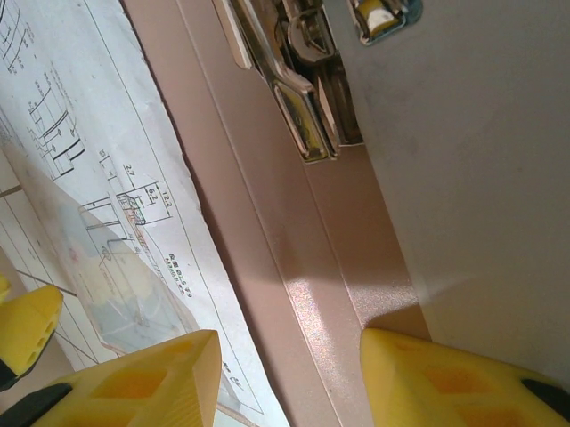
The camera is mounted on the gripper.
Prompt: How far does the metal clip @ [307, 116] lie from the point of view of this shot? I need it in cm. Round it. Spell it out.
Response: seven centimetres

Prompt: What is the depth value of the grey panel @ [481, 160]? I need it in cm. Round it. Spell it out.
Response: five centimetres

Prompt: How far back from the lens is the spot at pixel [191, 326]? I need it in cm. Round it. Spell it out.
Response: fifteen centimetres

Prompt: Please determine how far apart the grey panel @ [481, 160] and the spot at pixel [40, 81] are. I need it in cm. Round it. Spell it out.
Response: seventeen centimetres

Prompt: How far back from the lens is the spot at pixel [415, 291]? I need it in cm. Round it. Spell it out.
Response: seven centimetres

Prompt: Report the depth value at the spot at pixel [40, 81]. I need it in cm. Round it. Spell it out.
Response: fifteen centimetres

